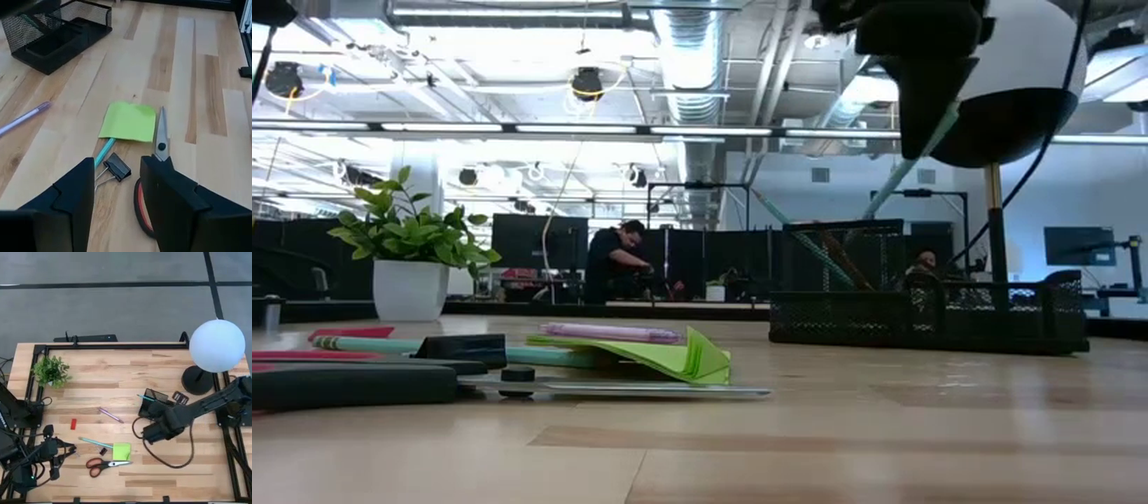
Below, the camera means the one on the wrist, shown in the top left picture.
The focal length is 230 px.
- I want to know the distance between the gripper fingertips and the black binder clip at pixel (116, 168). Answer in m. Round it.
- 0.18 meters
